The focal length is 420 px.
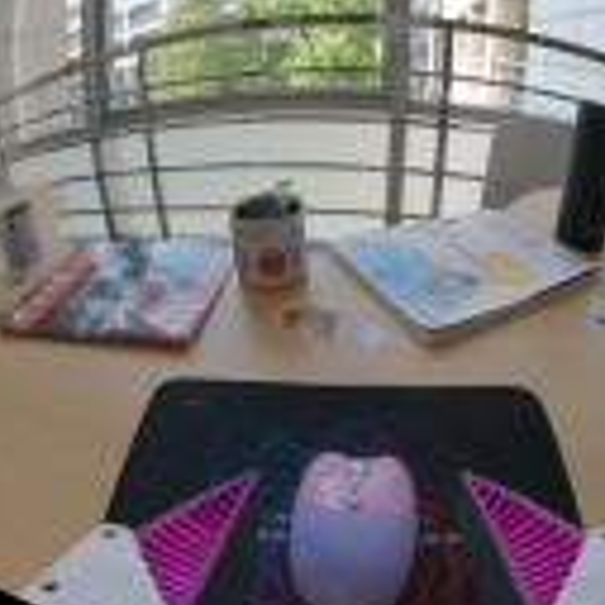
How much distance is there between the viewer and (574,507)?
0.197m

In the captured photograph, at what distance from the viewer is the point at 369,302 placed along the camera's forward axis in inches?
15.72

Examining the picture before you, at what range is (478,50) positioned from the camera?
1285 mm

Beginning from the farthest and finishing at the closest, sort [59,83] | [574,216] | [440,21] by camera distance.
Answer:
[59,83] > [440,21] > [574,216]

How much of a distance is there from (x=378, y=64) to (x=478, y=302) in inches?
57.46

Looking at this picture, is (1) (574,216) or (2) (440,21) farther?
(2) (440,21)

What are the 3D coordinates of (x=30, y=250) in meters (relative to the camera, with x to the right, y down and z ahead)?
(-0.424, -0.086, 0.537)

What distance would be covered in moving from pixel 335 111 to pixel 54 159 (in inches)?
66.14

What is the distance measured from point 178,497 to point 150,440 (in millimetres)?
54

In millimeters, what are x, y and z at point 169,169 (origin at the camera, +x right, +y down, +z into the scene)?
(-641, -628, 1829)

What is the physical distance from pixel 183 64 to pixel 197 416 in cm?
181.9

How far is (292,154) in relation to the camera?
5.661 ft

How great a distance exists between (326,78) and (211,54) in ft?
1.726

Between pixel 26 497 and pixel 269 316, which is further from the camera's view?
pixel 269 316

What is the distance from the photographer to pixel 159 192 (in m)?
1.924

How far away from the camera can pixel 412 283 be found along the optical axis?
0.403 m

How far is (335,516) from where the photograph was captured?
18.2 centimetres

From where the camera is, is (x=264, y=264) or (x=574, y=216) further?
(x=574, y=216)

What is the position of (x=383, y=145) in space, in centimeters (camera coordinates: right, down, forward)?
(31.9, -65.6, 162.1)

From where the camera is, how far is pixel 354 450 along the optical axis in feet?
0.846

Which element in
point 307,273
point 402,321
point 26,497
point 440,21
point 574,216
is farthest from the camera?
point 440,21

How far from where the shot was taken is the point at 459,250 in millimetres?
460

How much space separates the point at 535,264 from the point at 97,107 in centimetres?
217.9
